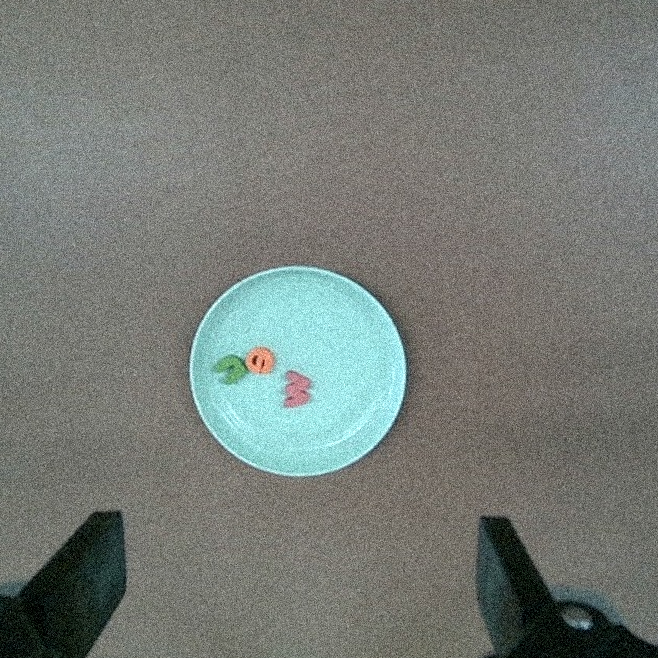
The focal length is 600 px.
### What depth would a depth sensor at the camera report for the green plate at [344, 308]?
Around 560 millimeters

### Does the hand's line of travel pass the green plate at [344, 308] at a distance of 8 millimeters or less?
Nope

